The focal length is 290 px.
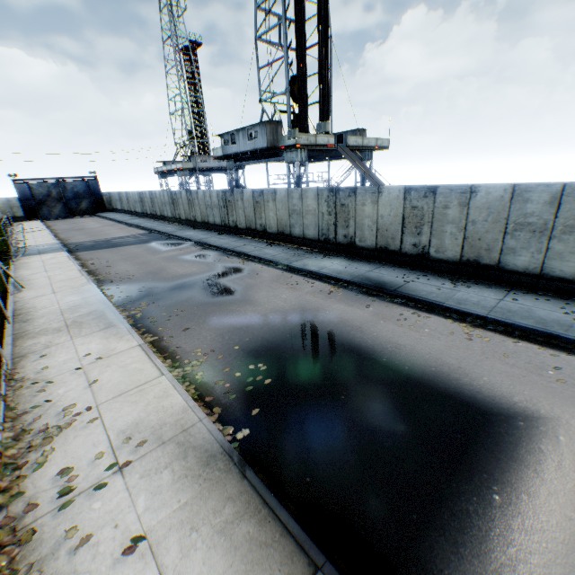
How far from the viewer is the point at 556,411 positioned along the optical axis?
17.2ft

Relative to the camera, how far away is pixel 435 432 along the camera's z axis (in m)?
4.98

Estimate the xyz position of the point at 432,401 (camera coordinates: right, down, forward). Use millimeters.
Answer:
(2853, 2234, 5652)

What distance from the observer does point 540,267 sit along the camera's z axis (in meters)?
9.38

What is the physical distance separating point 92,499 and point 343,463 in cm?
369

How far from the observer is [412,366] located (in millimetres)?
6691

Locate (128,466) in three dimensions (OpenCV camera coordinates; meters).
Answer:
(-2.50, 2.81, 4.51)

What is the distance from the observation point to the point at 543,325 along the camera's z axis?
7609 millimetres

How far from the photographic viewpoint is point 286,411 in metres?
5.62

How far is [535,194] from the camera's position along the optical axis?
8.98m

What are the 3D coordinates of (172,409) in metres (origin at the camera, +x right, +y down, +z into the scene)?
(-2.25, 2.37, 5.60)

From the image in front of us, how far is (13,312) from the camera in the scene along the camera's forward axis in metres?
10.7

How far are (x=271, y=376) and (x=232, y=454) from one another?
2186 millimetres

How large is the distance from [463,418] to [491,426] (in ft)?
1.42

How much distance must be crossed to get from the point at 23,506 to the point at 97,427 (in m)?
1.37

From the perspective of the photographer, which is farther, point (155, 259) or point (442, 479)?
point (155, 259)

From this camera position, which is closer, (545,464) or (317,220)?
(545,464)

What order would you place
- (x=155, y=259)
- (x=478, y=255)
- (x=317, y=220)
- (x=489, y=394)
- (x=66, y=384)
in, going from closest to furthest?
(x=489, y=394) < (x=66, y=384) < (x=478, y=255) < (x=317, y=220) < (x=155, y=259)

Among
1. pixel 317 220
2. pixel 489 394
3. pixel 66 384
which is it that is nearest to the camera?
pixel 489 394

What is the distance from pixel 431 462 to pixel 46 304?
13.7m

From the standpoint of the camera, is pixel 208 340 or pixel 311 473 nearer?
pixel 311 473

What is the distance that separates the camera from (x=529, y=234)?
9359 mm

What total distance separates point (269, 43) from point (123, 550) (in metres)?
31.4
